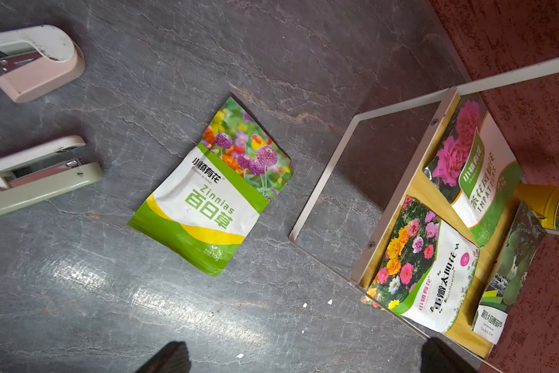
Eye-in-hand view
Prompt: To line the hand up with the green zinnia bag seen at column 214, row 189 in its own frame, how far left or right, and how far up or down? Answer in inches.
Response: Left 4.2 inches; down 0.8 inches

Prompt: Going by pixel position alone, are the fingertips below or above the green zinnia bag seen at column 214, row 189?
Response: Below

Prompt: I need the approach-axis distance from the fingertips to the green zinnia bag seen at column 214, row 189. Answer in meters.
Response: 0.210 meters

